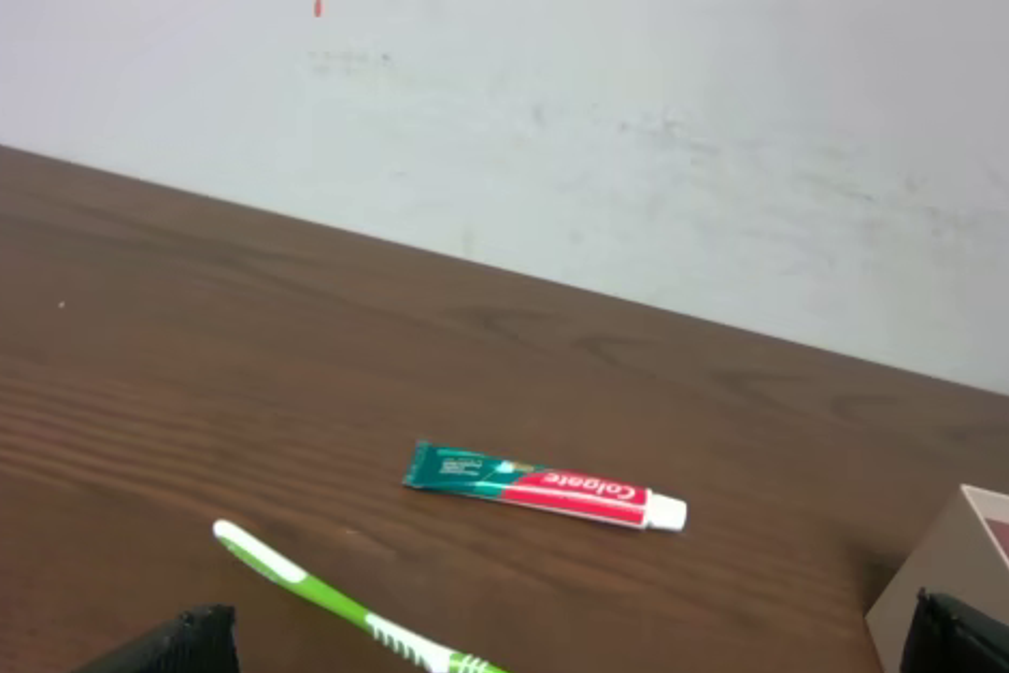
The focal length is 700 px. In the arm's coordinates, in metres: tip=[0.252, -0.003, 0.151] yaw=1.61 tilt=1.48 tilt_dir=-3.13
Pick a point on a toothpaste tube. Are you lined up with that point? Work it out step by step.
Toothpaste tube: at (543, 484)
Spot straight below the gripper: below the image
Error right in the image ≈ 0.035 m
Error up in the image ≈ 0.221 m
Image right, in the arm's axes = (cos(yaw), sin(yaw)) = (cos(1.61), sin(1.61)) = (-0.039, 0.999)
Image up, in the arm's axes = (-sin(yaw), cos(yaw)) = (-0.999, -0.039)
Move = error right × image right + error up × image up = 0.035 × (-0.039, 0.999) + 0.221 × (-0.999, -0.039) = (-0.222, 0.026) m
Target = tip + move = (0.252, -0.003) + (-0.222, 0.026) = (0.030, 0.023) m
Distance to move = √((-0.222)² + 0.026²) = 0.224 m
Lined up (within 0.02 m)? 0.224 ≥ 0.02, so no
